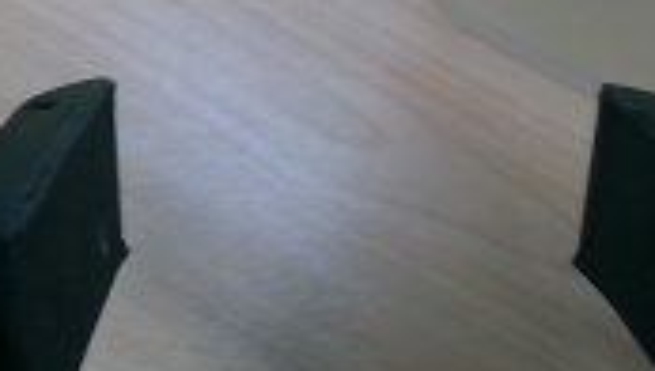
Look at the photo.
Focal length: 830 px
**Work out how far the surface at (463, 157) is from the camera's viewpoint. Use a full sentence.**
Looking through the camera, the surface at (463, 157) is about 5.9 inches away.

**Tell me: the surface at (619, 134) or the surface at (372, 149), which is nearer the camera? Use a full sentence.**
Of the surface at (619, 134) and the surface at (372, 149), the lower depth value goes to the surface at (619, 134).

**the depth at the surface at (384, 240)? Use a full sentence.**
Relative to the camera, the surface at (384, 240) sits at a depth of 5.6 inches.

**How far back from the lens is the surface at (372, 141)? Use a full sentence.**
The surface at (372, 141) has a depth from the camera of 5.9 inches.

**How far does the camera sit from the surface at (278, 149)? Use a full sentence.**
In this image, the depth of the surface at (278, 149) is roughly 5.9 inches.

